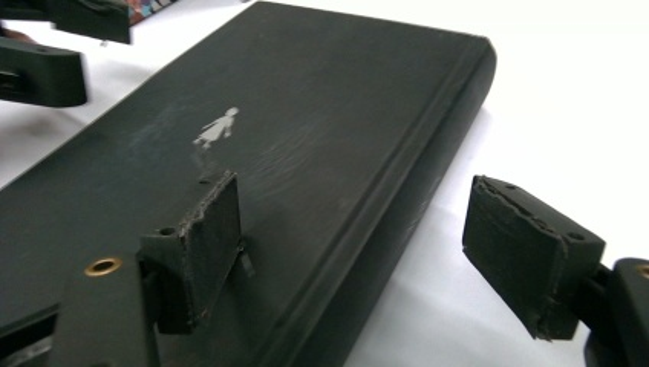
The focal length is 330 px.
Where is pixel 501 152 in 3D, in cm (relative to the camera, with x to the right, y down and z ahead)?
(8.5, -1.5, 15.9)

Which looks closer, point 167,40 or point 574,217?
point 574,217

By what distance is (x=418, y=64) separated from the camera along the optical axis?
0.487 feet

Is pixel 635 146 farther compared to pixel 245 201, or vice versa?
pixel 635 146

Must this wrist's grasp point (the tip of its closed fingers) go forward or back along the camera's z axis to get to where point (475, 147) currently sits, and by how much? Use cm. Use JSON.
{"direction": "forward", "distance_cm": 5.0}

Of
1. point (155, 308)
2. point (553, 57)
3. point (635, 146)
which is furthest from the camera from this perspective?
point (553, 57)

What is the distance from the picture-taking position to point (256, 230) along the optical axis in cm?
9.5

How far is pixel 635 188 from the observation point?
0.451 feet

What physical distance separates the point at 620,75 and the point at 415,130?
144 mm

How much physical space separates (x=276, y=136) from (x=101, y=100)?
17.8 centimetres

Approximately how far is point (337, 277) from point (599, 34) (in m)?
0.232

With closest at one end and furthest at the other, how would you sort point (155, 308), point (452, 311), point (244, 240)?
point (155, 308)
point (244, 240)
point (452, 311)

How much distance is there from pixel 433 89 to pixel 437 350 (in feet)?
0.324

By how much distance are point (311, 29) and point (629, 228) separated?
0.555 feet

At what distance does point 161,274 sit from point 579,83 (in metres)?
0.219

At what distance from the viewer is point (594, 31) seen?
0.678 ft

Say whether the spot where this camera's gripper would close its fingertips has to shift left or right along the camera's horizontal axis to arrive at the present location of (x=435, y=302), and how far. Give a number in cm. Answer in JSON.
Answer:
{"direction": "right", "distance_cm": 3.2}

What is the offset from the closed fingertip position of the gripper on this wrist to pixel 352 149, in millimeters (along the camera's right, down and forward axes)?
(2, -19, 10)

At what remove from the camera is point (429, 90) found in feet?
0.448

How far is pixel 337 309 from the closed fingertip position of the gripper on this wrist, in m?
0.035

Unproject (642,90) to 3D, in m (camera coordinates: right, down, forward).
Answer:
(0.164, -0.048, 0.171)

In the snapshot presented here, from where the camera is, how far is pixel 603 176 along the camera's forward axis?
143 millimetres

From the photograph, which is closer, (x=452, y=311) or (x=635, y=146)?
(x=452, y=311)

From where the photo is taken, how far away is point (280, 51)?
17.2cm

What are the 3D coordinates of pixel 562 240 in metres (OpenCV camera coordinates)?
(0.047, 0.011, 0.065)

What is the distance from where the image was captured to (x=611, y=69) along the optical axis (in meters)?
0.184

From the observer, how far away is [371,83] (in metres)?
0.145
